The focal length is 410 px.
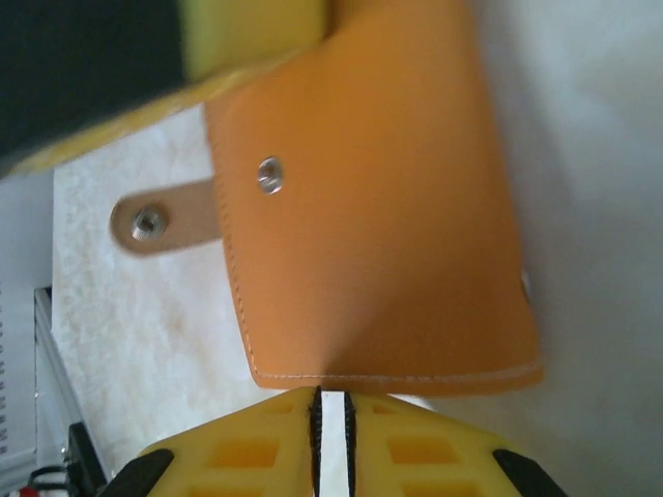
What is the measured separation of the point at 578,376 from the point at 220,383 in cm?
14.0

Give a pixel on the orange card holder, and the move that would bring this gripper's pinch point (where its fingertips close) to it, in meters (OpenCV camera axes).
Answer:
(383, 207), offset (0.010, -0.045, -0.007)

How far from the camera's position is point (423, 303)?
8.3 centimetres

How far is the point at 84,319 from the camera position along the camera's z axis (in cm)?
33.3

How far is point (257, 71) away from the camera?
6.8 cm

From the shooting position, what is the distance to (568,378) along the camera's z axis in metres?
0.075

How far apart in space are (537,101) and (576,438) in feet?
0.206

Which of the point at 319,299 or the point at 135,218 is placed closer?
the point at 319,299

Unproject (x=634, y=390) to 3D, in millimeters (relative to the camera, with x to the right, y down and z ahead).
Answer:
(51, 23, 68)

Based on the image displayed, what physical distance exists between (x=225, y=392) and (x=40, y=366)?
1.566 feet

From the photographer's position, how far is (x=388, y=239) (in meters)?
0.086

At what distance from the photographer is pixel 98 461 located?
13.29 inches

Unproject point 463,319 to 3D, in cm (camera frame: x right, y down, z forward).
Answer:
(2.6, 1.3, 7.9)

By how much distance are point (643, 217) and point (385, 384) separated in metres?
0.059

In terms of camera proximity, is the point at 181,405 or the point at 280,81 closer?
the point at 280,81

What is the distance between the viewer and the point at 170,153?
0.190 metres

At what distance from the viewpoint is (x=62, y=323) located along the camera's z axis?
0.397 metres

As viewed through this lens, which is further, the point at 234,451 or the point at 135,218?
the point at 135,218
